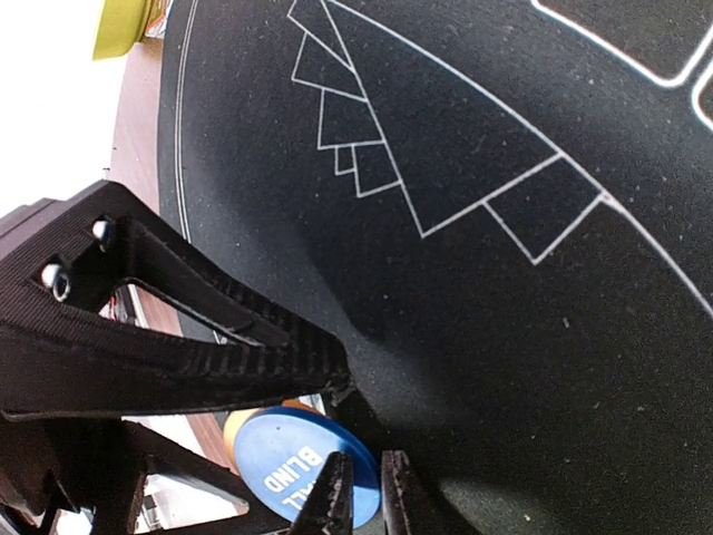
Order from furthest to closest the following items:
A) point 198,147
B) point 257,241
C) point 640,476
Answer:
1. point 198,147
2. point 257,241
3. point 640,476

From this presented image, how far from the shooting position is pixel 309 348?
0.084 m

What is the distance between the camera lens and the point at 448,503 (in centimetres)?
8.0

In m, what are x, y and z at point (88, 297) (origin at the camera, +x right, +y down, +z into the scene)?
(-0.062, 0.008, 0.071)

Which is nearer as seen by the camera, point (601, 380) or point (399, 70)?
point (601, 380)

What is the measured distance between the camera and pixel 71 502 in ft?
0.255

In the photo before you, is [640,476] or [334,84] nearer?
[640,476]

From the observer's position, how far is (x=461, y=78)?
69 millimetres

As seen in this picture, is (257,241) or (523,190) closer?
(523,190)

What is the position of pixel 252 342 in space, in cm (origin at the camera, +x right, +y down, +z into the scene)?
(-2.6, 1.9, 8.7)

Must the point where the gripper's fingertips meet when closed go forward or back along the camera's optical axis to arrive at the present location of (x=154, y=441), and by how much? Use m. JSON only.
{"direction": "forward", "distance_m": 0.030}

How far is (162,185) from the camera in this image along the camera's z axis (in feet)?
0.712

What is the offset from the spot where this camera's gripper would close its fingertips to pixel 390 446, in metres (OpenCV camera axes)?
(0.006, -0.006, 0.001)

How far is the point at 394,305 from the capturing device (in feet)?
0.288

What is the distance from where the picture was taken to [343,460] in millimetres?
81

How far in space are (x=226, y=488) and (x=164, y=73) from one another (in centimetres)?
25.0

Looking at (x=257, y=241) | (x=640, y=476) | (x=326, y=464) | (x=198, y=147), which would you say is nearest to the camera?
(x=640, y=476)

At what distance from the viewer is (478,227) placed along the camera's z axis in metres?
0.070

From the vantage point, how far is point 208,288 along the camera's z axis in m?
0.085

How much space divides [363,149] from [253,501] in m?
0.124

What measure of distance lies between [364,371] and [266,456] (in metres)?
0.041

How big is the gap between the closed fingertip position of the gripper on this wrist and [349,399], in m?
0.020

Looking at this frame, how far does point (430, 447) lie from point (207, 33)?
203mm

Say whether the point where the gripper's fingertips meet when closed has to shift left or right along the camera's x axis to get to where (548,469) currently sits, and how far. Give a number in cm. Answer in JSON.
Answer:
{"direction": "right", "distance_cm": 3.6}

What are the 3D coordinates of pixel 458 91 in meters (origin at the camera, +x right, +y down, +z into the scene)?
(0.020, -0.035, 0.070)

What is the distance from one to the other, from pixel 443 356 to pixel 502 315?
0.67 inches

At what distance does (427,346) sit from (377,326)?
0.015 m
